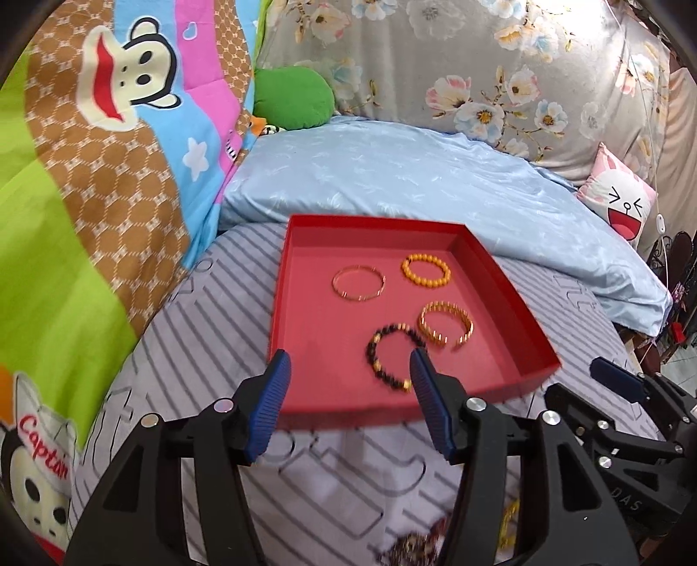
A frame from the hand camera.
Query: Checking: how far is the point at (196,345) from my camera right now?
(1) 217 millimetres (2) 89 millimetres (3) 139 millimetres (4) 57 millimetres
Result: (1) 217 millimetres
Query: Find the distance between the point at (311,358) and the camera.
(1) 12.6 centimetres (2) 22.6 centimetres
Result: (2) 22.6 centimetres
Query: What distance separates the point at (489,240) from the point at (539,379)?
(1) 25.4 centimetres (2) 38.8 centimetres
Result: (1) 25.4 centimetres
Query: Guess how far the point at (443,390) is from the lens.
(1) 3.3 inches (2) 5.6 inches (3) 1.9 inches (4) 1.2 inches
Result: (1) 3.3 inches
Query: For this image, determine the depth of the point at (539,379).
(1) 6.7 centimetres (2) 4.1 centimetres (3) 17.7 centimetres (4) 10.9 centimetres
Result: (3) 17.7 centimetres
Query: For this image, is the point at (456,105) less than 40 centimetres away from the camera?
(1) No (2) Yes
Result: (1) No
